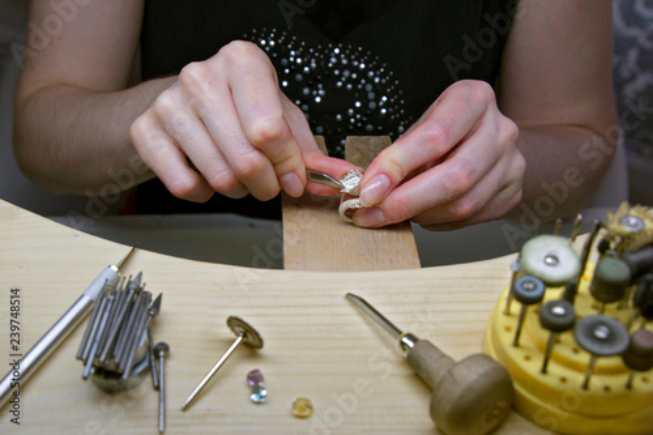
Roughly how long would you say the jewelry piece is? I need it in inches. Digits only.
1.1
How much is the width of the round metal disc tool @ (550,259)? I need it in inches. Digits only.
1.1
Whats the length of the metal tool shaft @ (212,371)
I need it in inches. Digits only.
1.8
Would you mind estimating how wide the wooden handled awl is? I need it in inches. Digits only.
1.3
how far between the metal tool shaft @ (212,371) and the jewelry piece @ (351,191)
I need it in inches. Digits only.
5.8
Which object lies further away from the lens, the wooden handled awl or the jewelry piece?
jewelry piece
